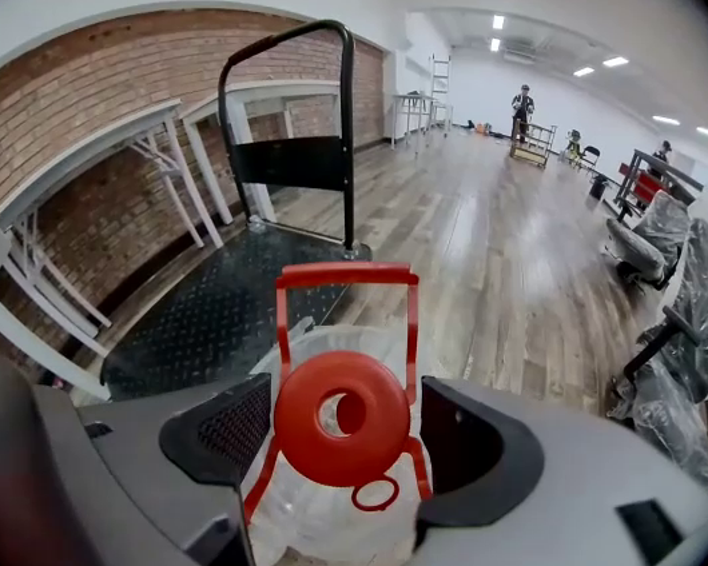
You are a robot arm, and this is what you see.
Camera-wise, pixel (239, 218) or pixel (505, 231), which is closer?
pixel (505, 231)

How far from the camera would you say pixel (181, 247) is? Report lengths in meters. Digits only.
1.007

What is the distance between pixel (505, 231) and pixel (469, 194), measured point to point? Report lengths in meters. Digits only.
0.549

